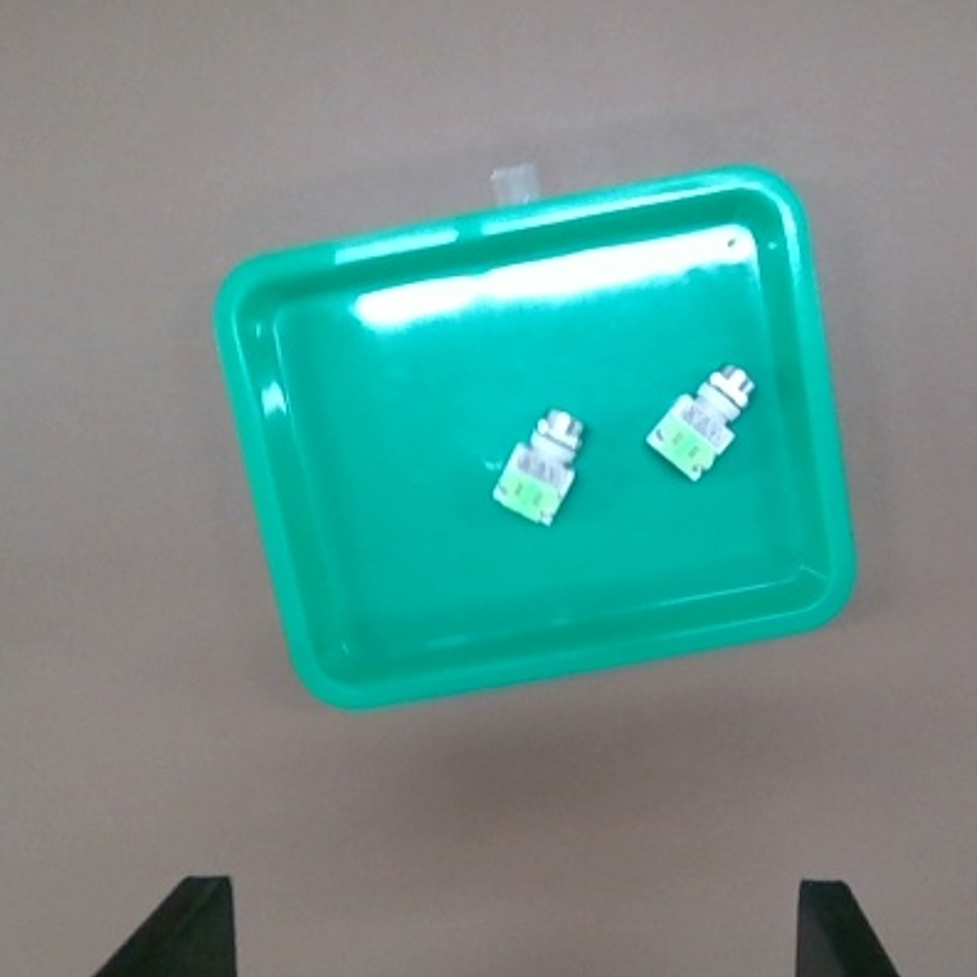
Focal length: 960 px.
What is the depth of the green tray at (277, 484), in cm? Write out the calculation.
Actual size ~ 33.0 cm
Opposite edges: (252, 493), (832, 387)
Apparent size = sqrt((832 - 252)**2 + (493 - 387)**2) = 590 px
Distance = focal length * actual size / apparent size = 960 * 33.0 / 590 = 53.7 cm
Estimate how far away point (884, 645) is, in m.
0.585
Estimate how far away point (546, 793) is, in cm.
59.8
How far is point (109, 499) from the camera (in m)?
0.568
